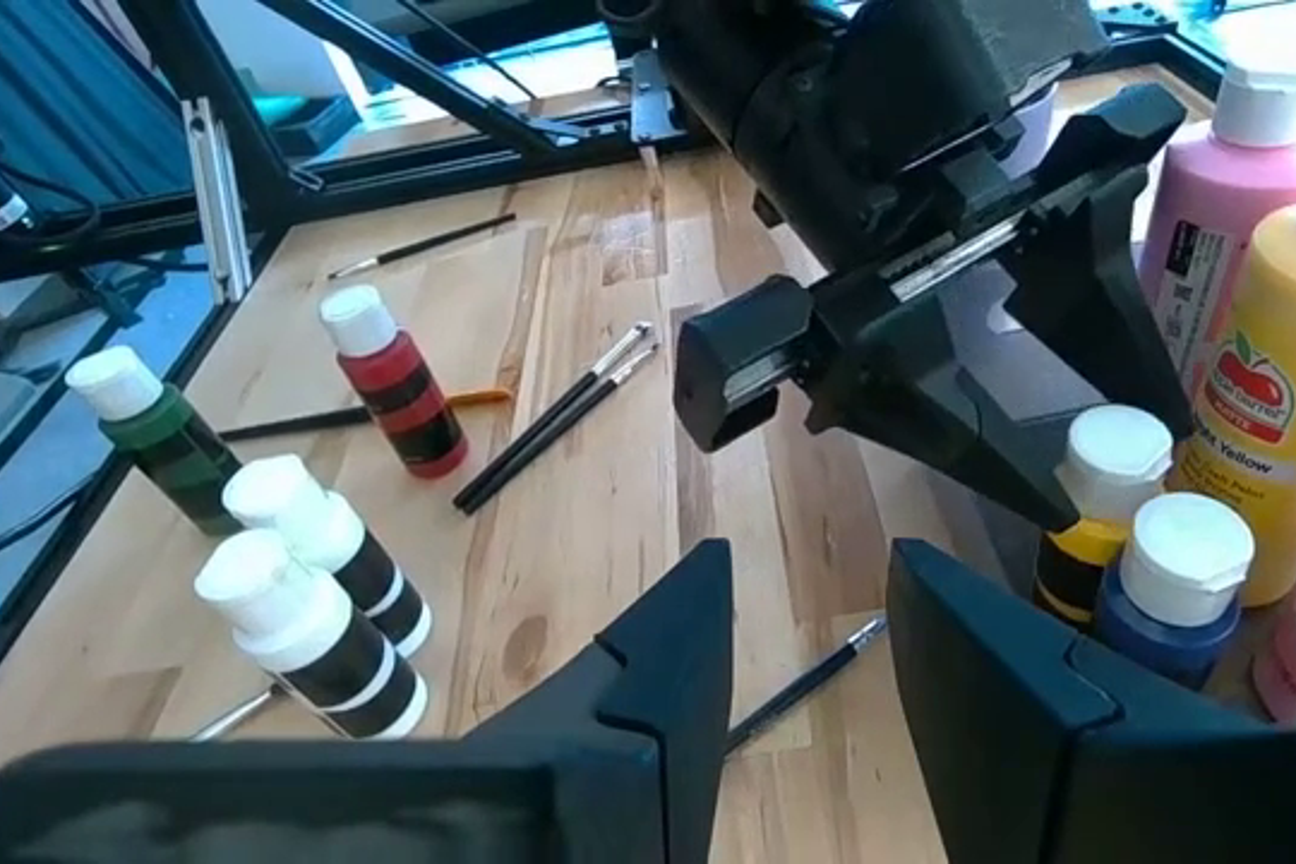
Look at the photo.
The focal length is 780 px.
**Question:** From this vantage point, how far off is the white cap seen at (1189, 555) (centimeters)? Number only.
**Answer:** 18.0

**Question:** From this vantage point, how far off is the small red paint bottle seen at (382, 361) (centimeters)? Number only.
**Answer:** 34.4

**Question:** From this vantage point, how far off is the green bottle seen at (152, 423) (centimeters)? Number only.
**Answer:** 33.8

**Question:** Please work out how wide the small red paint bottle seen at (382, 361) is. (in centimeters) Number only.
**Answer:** 3.1

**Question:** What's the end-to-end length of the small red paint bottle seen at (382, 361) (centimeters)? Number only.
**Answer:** 10.2

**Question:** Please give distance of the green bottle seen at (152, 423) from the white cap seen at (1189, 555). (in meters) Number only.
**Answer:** 0.398

